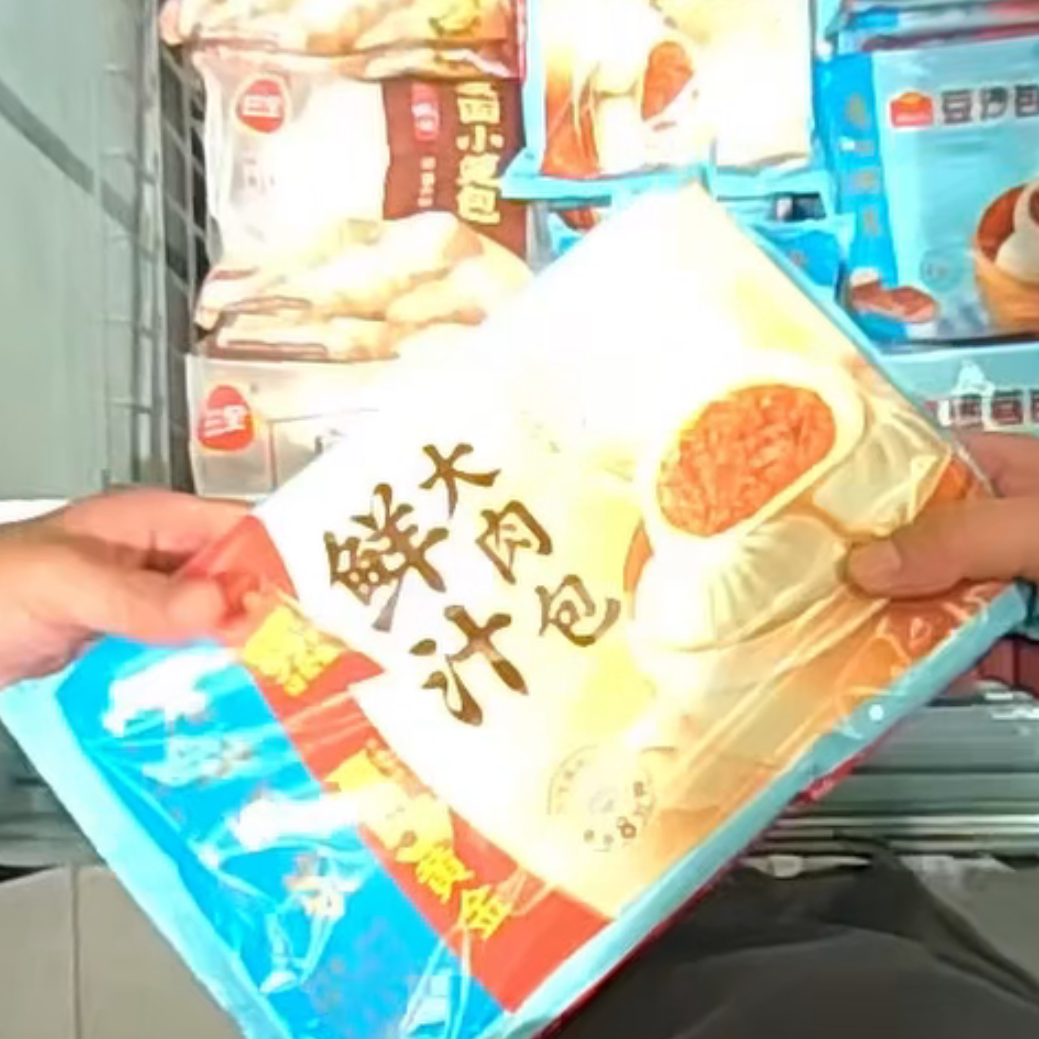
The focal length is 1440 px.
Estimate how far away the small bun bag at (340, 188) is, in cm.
100.8
